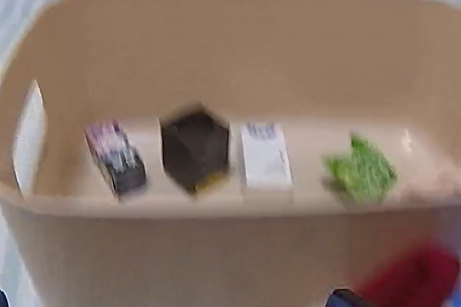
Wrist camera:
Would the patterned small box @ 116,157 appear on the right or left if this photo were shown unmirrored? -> left
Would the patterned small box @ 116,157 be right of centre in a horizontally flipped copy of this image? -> yes
